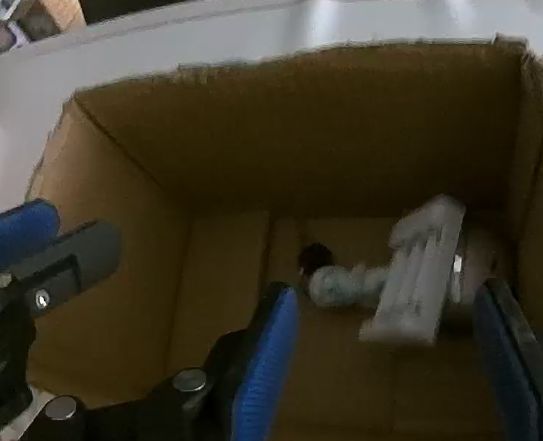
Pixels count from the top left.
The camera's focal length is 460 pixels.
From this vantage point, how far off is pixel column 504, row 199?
I'd estimate 232 mm.
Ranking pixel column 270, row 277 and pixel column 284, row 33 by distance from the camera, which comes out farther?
That's pixel column 284, row 33.
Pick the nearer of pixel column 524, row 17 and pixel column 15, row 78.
Pixel column 524, row 17, I think.
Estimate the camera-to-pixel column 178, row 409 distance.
About 75 mm.
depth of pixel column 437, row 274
It's roughly 220 mm from the lens.
